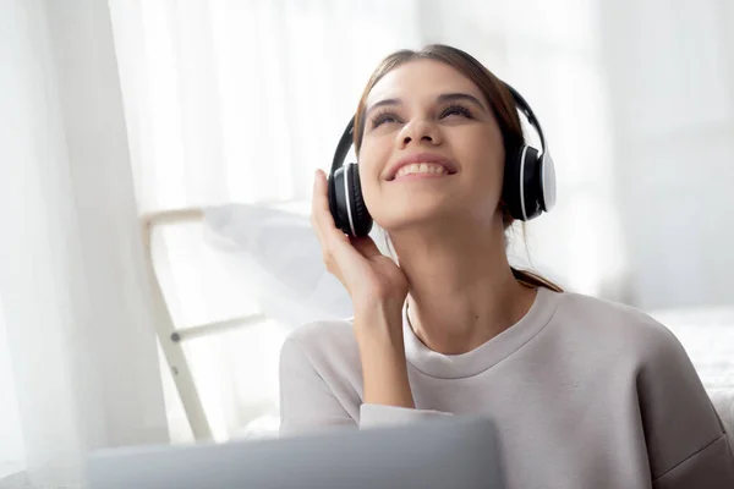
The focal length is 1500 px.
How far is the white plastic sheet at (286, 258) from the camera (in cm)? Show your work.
Edge pixels: (232, 204), (296, 327)
Real size ≈ 18.8 cm
Apparent size = sqrt((296 - 232)^2 + (327 - 204)^2) = 139 px
Distance = focal length * real size / apparent size = 1500 * 18.8 / 139 = 202.9 cm
